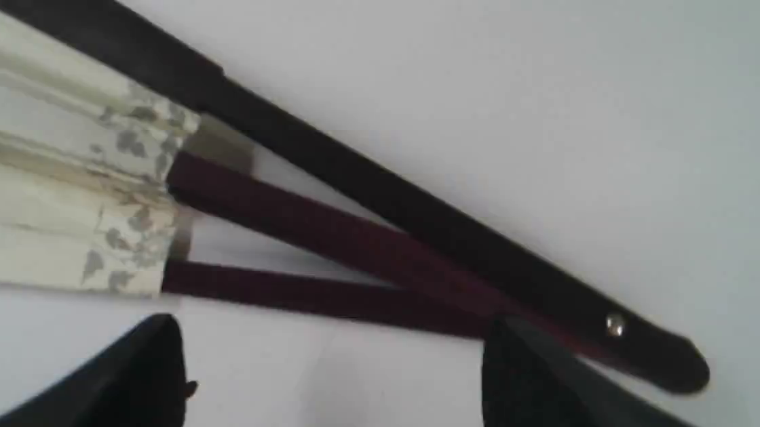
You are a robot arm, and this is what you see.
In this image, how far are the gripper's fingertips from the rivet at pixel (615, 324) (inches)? ~2.9 in
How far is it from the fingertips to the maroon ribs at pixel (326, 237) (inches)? ~1.5 in
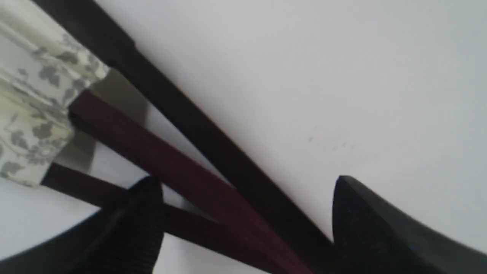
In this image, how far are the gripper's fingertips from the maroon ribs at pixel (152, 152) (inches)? ~1.5 in
